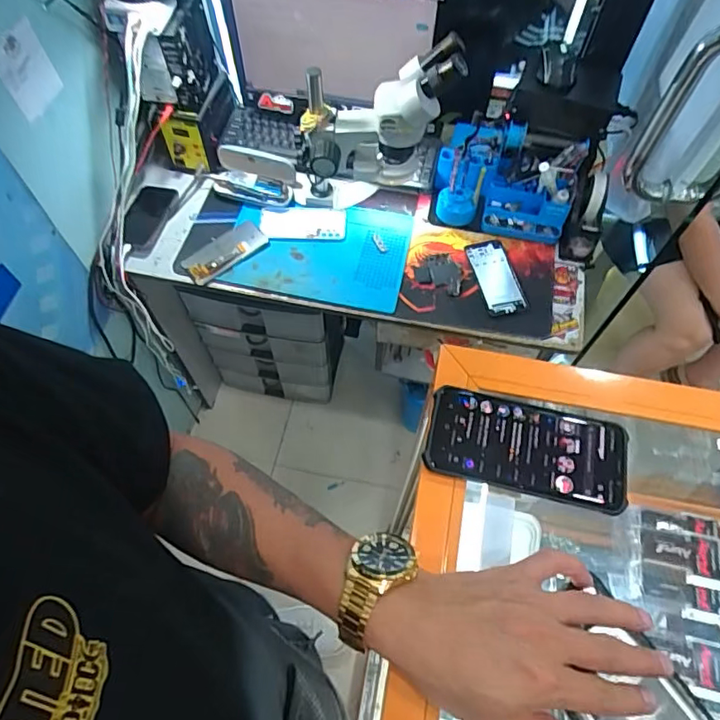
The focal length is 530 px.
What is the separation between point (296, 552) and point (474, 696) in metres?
0.13

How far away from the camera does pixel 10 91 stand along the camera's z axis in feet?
2.37

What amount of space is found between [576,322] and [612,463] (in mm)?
581

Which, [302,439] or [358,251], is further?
[302,439]

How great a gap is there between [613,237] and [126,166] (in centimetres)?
121.1

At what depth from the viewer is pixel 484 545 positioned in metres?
0.39

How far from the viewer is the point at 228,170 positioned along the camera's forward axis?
1.02m

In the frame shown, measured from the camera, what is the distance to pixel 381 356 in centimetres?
119.8

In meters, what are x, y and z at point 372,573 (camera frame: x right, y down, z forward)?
(0.007, 0.132, 0.324)

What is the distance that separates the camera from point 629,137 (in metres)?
1.02

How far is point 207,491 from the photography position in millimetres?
385

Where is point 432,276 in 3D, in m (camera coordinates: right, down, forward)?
(0.132, -0.153, 0.956)

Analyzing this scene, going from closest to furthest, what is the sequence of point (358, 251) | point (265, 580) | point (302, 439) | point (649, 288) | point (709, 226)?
point (265, 580) < point (358, 251) < point (709, 226) < point (649, 288) < point (302, 439)

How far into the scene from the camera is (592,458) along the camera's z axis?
0.40 metres

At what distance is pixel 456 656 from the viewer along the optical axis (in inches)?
11.85

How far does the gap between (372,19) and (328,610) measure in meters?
0.87

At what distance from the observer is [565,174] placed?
3.153 feet

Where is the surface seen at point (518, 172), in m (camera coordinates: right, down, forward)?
(0.299, -0.354, 0.994)

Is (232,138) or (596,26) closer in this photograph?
(596,26)

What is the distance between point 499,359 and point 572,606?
19.5 centimetres

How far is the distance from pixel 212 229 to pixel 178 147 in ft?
0.54

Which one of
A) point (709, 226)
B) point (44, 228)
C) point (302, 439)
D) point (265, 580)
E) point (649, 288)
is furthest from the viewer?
point (302, 439)

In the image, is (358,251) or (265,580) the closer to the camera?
(265,580)
